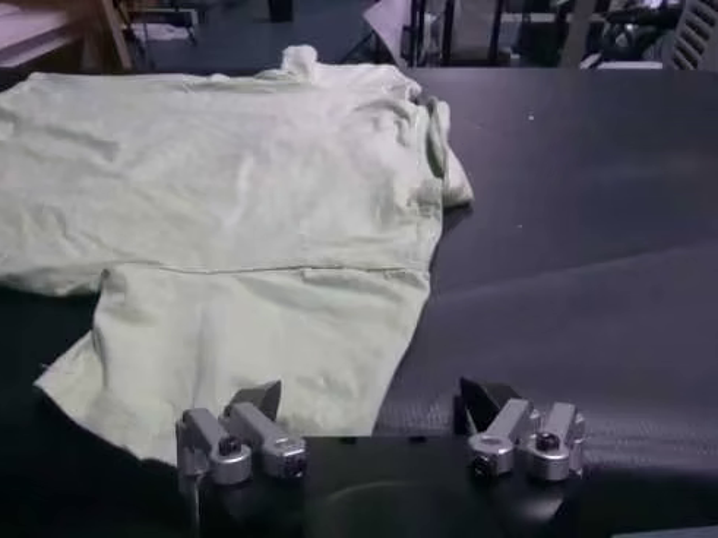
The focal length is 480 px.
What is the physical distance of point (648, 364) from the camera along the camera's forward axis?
0.836 feet

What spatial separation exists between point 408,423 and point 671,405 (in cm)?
12.9

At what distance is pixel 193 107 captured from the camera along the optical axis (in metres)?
0.545

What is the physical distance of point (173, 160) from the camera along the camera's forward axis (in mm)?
440

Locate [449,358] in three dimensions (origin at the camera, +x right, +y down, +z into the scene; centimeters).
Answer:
(4.9, 4.8, 26.0)

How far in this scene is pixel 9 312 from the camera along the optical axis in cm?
29.5

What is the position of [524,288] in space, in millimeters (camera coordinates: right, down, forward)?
(104, 12, 305)

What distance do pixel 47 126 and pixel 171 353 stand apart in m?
0.390

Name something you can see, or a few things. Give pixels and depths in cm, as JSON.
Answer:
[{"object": "sleeve", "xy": [244, 344], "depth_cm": 26.2}]

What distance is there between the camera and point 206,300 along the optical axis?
285 mm

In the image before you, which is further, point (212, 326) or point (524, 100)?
point (524, 100)

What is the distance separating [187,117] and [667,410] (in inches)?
19.73

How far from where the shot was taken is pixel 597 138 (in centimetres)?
48.0

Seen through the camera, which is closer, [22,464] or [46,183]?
[22,464]

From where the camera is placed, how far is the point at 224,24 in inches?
185.43

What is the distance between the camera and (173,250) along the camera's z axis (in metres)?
0.331

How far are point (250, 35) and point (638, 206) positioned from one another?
460.8 cm
